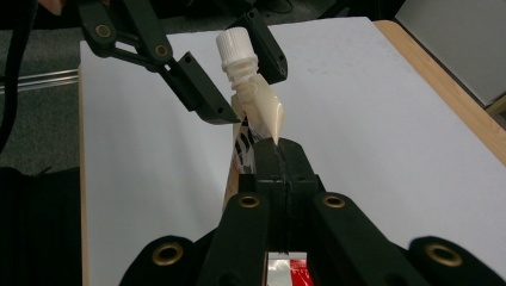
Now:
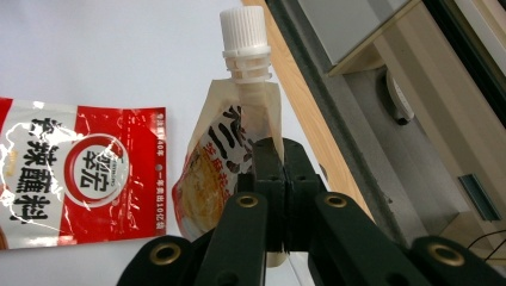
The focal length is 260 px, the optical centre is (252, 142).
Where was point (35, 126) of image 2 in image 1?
out of view
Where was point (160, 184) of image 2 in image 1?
out of view
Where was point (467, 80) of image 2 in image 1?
out of view
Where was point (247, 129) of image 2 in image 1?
moved
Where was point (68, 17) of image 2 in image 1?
hidden
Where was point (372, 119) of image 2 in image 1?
out of view
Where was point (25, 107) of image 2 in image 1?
hidden
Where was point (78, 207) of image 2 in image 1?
out of view
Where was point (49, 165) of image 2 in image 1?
out of view
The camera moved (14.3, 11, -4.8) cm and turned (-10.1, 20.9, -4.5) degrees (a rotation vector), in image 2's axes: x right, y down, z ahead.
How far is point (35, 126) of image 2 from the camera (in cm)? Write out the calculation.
Same point in image 1: out of view, so can't triangulate
Estimated depth ~ 27.2 cm
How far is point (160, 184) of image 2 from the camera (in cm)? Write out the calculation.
Same point in image 1: out of view, so can't triangulate
Estimated depth ~ 30.0 cm
